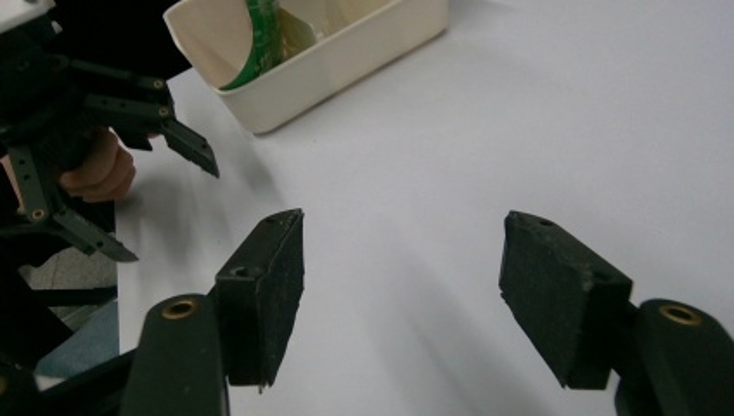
Along the camera's viewing axis, the surface at (x=315, y=295) is 8.0 inches out.
The range from the camera to the surface at (x=639, y=196) is 7.1 inches.
Of the surface at (x=371, y=380) and the surface at (x=662, y=108), the one in front from the camera's view is the surface at (x=371, y=380).
The real-world distance between the surface at (x=662, y=108) and the surface at (x=315, y=394) is approximately 9.4 inches.
The range from the camera to the surface at (x=263, y=23) is 11.4 inches.
The surface at (x=573, y=23) lies at roughly 11.7 inches from the camera.
